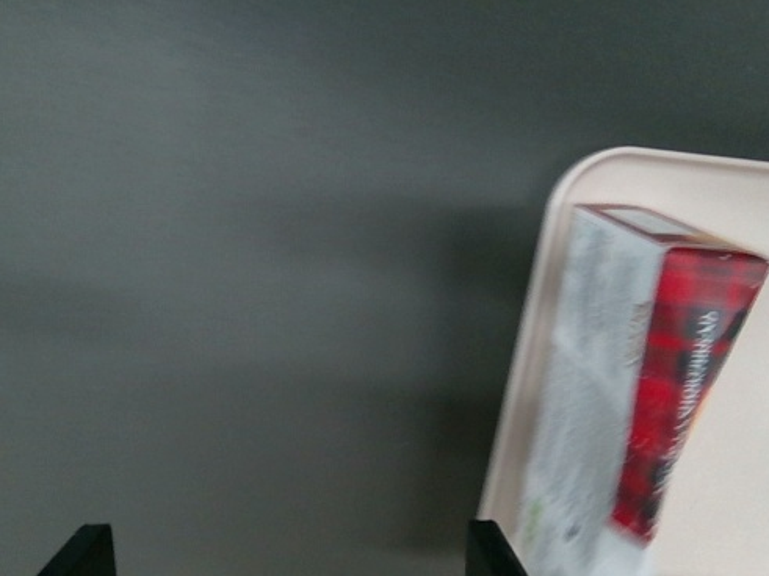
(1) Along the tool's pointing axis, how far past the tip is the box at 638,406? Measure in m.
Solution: 0.084 m
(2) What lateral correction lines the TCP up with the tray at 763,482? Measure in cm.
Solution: Right 27.8 cm
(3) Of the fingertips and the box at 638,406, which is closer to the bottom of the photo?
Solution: The fingertips
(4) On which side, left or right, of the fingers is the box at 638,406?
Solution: Right
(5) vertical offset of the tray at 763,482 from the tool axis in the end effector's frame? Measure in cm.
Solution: Down 7.2 cm
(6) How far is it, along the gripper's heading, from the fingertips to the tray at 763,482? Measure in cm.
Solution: 19.5 cm
